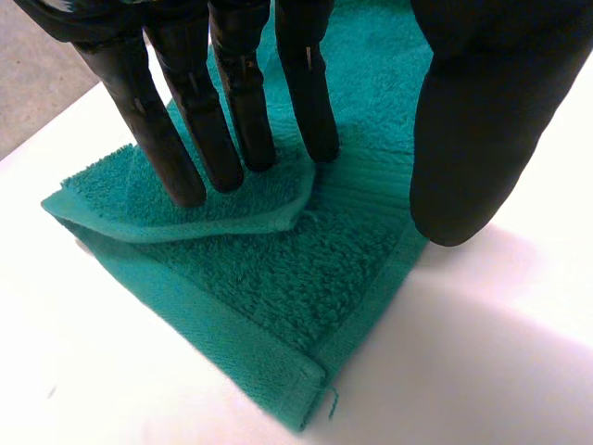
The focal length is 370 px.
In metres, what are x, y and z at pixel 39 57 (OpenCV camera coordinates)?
(-0.415, -0.270, 0.581)

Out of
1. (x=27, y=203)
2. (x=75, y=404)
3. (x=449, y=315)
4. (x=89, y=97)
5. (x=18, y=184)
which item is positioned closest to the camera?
(x=449, y=315)

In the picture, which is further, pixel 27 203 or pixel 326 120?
pixel 27 203

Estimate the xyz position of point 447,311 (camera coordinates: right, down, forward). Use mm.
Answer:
(45, 26, 109)

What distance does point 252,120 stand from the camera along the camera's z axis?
15.7 centimetres

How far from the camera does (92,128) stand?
0.414 metres

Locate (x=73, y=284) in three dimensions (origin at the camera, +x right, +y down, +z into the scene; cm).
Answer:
(-12.4, 3.2, 19.9)

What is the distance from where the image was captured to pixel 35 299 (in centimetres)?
20.6

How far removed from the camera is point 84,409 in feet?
0.452

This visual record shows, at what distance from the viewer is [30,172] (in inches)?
16.22

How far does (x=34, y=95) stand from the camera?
0.589 meters

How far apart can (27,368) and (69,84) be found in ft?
1.983

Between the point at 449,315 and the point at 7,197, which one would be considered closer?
the point at 449,315

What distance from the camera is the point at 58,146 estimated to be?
0.436m

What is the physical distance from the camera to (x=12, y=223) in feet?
1.026

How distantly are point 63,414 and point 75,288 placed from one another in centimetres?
7.4

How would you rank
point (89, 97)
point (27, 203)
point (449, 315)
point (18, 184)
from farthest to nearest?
point (89, 97) > point (18, 184) > point (27, 203) > point (449, 315)

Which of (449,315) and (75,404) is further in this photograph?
(75,404)

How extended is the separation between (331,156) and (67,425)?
0.494 feet

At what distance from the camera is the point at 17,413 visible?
151mm

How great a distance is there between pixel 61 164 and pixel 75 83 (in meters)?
0.341

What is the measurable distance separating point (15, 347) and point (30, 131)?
55.1 centimetres

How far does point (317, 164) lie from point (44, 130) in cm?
58.7
